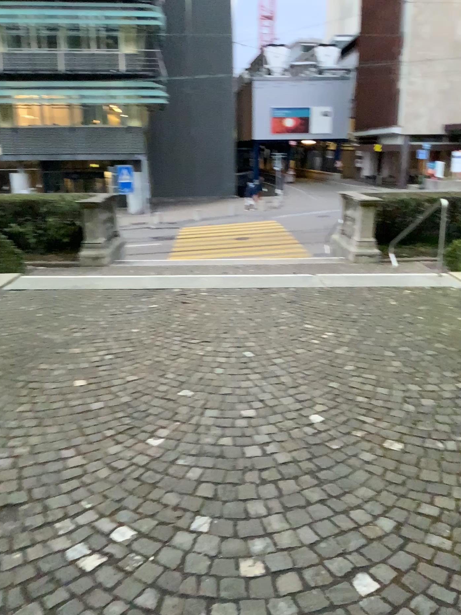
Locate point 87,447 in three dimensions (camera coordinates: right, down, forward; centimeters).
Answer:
(-77, 75, 282)

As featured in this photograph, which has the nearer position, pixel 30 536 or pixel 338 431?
pixel 30 536

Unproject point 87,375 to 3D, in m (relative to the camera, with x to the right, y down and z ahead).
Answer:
(-1.02, 0.48, 3.75)

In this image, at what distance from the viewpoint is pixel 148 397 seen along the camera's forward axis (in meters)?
3.39

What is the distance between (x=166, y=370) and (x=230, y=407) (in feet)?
2.47

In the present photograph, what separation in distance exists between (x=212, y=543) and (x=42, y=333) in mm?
3066

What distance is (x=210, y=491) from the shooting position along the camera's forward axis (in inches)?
96.1

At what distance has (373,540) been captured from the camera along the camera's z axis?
2.11 metres

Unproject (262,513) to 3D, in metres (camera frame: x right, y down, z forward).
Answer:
(0.14, 0.89, 2.29)

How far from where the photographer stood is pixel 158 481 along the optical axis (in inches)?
98.8

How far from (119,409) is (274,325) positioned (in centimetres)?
197

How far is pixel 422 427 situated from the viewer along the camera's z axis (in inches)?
118

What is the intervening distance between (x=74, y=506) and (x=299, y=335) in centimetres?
264

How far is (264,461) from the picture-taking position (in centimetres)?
268

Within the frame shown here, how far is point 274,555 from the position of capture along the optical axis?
2.04 meters

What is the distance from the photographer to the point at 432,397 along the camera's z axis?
3.36 m

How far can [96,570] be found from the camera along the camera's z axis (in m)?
1.97

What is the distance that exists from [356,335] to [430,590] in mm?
2793

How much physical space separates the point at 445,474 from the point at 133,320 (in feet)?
10.4
